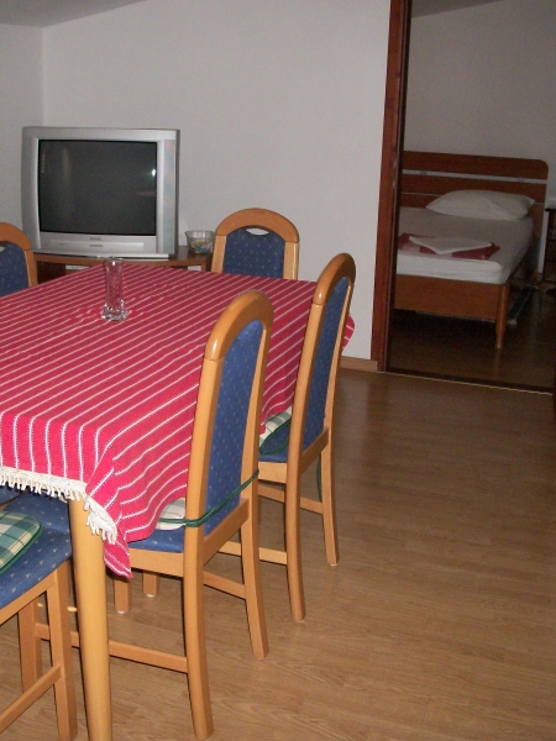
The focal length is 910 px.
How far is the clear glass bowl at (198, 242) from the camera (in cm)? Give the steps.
Edges: (185, 235), (214, 235)
True size: about 15.0 cm
Apparent size = 214 - 185 = 29 px
Distance = focal length * true size / apparent size = 910 * 15.0 / 29 = 470.7 cm
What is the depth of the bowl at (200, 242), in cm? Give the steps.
Edges: (185, 236), (214, 236)
True size: about 14.9 cm
Apparent size = 214 - 185 = 29 px
Distance = focal length * true size / apparent size = 910 * 14.9 / 29 = 467.6 cm
